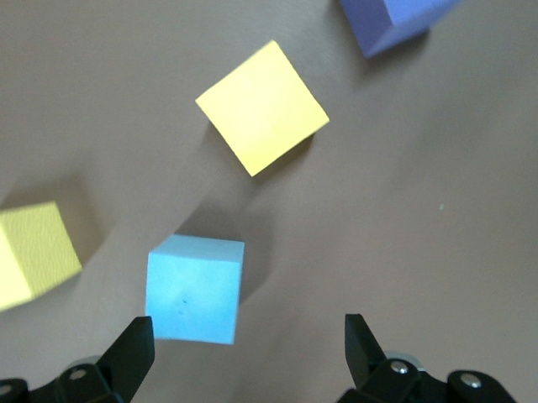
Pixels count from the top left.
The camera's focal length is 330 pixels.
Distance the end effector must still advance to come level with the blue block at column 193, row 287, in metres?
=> Approximately 0.053 metres.
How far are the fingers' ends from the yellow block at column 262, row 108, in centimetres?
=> Approximately 12.4 centimetres.
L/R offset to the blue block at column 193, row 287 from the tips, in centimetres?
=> 4.0 centimetres left.
